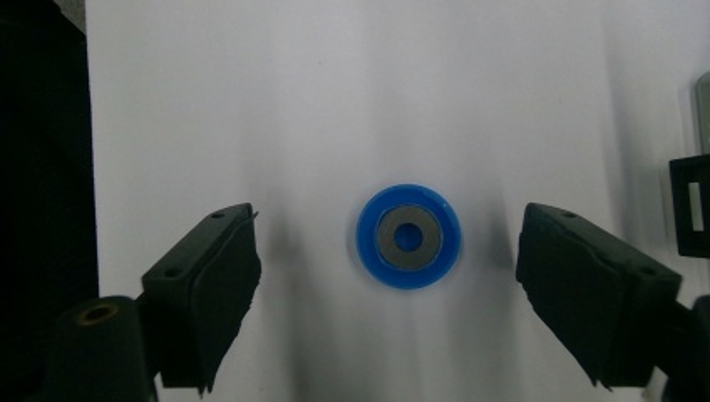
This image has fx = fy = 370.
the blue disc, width Approximately 0.028 m.
